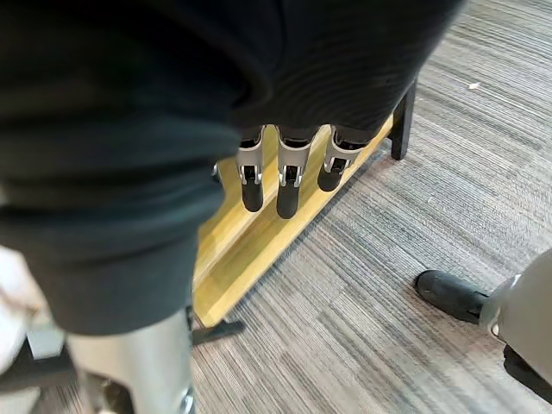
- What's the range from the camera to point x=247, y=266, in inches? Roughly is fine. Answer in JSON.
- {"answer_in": 21}
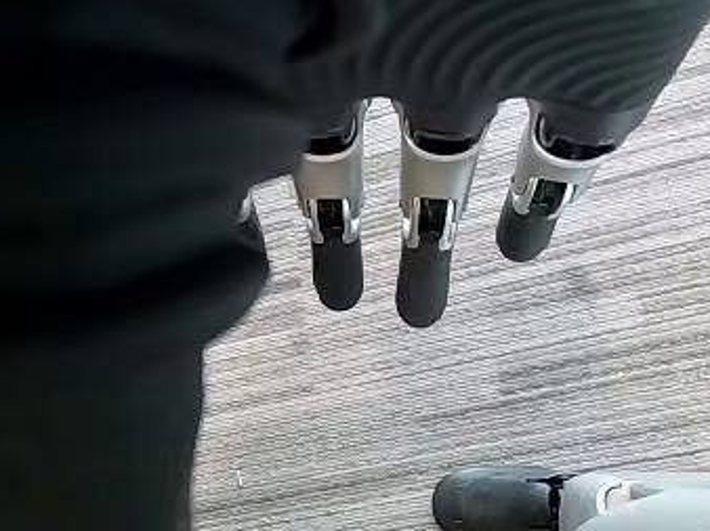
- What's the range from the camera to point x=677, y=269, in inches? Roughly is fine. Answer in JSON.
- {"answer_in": 21}
